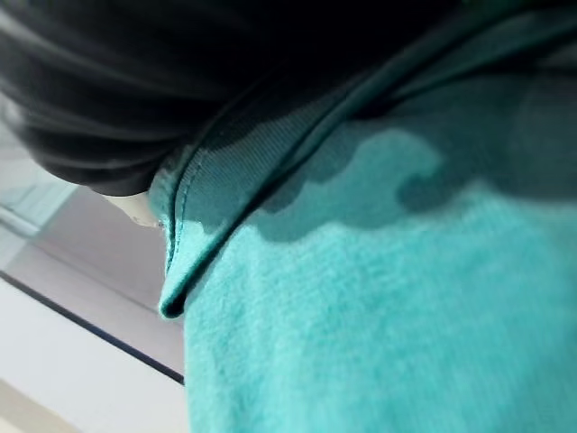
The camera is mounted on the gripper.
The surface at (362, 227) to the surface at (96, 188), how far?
82 mm

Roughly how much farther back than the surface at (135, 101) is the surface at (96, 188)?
24 mm

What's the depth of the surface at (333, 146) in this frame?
64 mm

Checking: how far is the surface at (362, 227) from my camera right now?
60 mm

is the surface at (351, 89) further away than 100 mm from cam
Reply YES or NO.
NO

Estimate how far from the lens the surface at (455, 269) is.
51 mm

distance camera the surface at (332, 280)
61 mm

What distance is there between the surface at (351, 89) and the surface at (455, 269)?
43 mm

